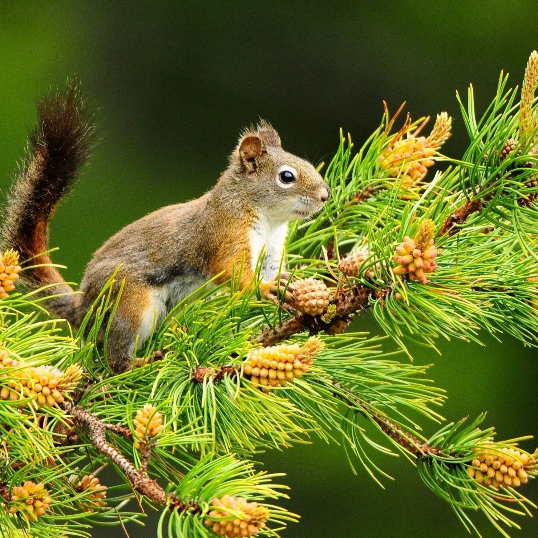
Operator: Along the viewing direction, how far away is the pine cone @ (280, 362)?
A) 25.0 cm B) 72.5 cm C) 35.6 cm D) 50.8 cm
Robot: B) 72.5 cm
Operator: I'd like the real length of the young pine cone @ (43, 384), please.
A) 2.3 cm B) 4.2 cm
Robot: B) 4.2 cm
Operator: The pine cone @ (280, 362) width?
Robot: 1.9 cm
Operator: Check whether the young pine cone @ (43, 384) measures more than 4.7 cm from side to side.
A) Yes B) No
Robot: B) No
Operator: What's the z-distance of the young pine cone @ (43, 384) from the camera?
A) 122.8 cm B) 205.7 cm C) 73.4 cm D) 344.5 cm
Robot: C) 73.4 cm
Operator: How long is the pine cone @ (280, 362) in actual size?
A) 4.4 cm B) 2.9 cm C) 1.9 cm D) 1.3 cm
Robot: A) 4.4 cm
